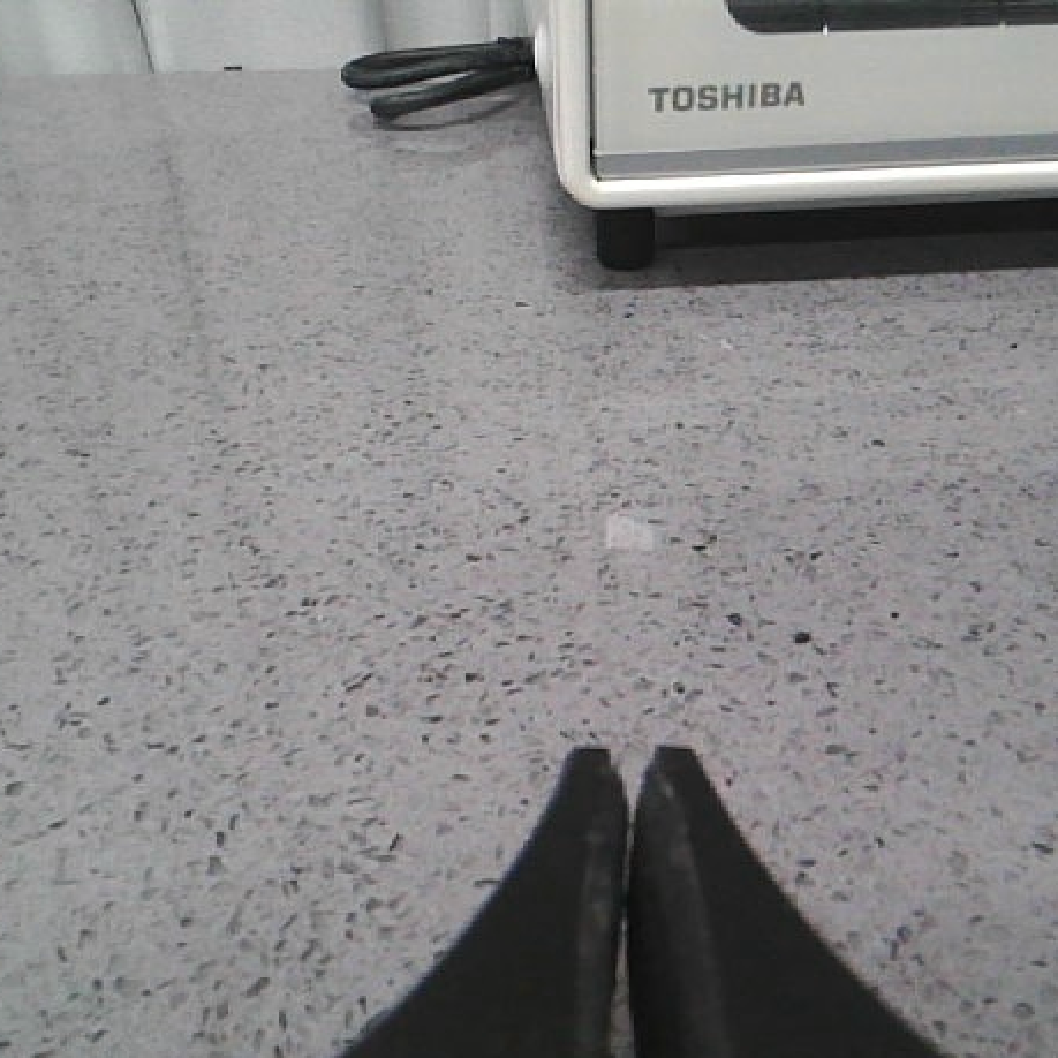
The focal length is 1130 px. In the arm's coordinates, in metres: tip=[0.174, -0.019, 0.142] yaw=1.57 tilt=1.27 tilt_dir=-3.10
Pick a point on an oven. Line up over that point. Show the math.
Oven: at (953, 104)
Going straight down, the gripper lands at: (660, 1043)
Offset right in the picture ≈ 0.087 m
Offset up in the picture ≈ 0.235 m
Picture right, in the arm's axes = (cos(yaw), sin(yaw)) = (cos(1.57), sin(1.57)) = (0.001, 1.000)
Picture up, in the arm's axes = (-sin(yaw), cos(yaw)) = (-1.000, 0.001)
Move = offset right × picture right + offset up × picture up = 0.087 × (0.001, 1.000) + 0.235 × (-1.000, 0.001) = (-0.235, 0.087) m
New position = tip + move = (0.174, -0.019) + (-0.235, 0.087) = (-0.061, 0.068) m
Length of the move = √((-0.235)² + 0.087²) = 0.251 m
Already lined up (within 0.02 m)? 0.251 ≥ 0.02, so no
